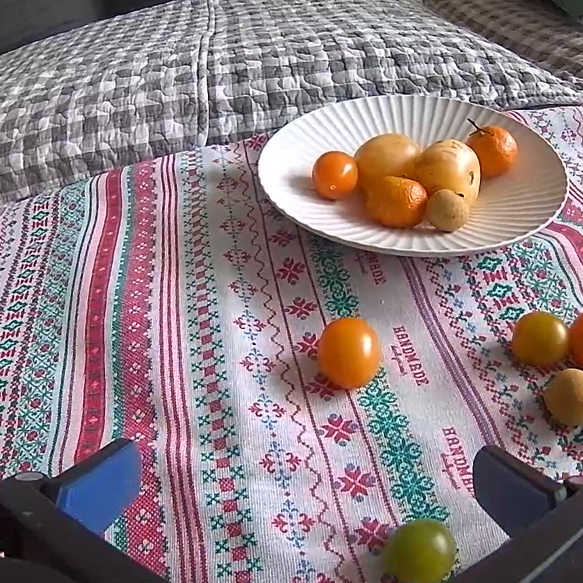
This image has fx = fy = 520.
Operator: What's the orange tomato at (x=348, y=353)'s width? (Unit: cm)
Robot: 3.2
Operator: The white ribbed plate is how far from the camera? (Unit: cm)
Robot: 34.8
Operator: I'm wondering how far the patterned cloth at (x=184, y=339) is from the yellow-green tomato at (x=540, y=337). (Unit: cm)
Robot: 19.4
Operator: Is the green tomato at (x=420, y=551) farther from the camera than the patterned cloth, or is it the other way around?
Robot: patterned cloth
